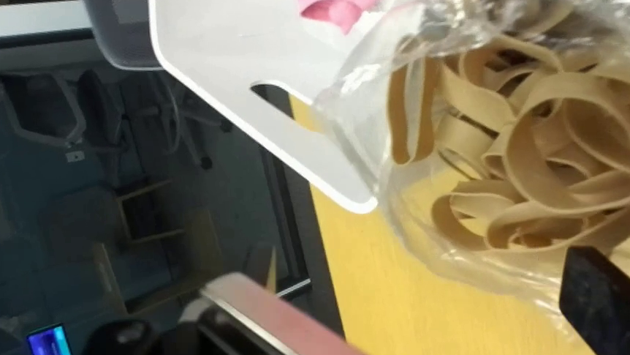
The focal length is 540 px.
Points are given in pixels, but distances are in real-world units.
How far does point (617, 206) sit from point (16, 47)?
214.6 cm

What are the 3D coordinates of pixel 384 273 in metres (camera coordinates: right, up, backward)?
(0.074, -0.103, -0.575)

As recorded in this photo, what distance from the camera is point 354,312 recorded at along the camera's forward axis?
0.639 metres

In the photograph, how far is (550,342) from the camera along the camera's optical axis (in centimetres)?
42.4

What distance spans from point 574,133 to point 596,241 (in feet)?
0.113

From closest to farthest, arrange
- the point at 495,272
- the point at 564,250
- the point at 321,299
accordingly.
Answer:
the point at 564,250 → the point at 495,272 → the point at 321,299

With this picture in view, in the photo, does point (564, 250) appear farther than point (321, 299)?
No

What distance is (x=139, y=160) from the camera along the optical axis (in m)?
3.560

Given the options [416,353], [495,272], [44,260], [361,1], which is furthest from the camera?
[44,260]

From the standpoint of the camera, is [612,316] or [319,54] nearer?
[612,316]

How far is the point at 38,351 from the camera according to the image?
1899mm

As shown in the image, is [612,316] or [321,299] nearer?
[612,316]

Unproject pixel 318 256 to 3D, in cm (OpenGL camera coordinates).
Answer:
(1.6, -38.4, -259.5)

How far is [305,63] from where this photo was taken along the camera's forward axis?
49.2cm

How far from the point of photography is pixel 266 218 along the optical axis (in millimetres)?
2794

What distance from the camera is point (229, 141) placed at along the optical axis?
2.912 m

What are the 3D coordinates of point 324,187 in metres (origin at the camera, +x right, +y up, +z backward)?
(0.006, -0.006, -0.332)

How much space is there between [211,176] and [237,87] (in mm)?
2789

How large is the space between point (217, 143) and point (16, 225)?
4.635 feet

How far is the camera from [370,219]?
569 mm

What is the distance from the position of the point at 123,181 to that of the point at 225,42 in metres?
3.200

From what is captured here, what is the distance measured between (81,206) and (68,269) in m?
0.407

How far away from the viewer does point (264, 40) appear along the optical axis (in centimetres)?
50.5
